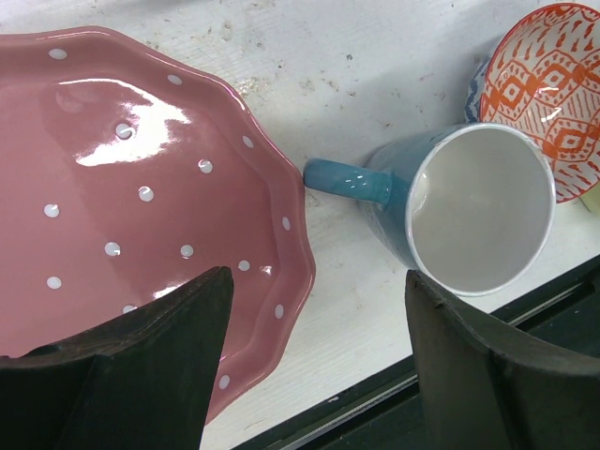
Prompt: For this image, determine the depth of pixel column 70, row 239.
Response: 0.199 m

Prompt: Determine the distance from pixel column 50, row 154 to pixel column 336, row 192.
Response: 0.129 m

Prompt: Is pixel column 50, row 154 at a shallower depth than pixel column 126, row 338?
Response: no

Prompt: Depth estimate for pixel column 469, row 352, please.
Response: 0.077 m

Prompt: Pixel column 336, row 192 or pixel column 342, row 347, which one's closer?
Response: pixel column 336, row 192

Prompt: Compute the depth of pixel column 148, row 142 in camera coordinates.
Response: 0.195 m

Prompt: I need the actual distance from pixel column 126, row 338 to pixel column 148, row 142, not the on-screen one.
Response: 0.131 m

